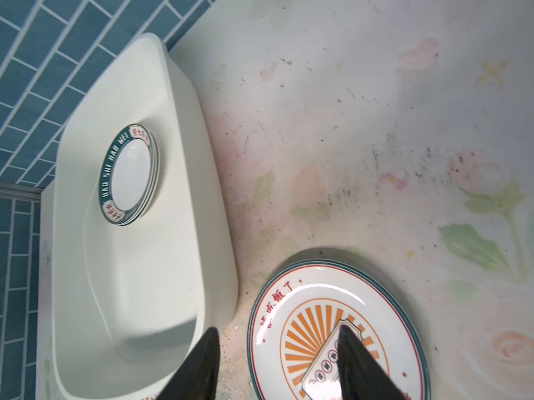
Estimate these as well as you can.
If the gripper were to line up with the sunburst plate at pixel (x=396, y=329), would it shift left or right?

Confirmed: right.

The sunburst plate at pixel (x=396, y=329): how far in front of the fingers, along the direction the hand points?

The sunburst plate at pixel (x=396, y=329) is 7.2 cm ahead.

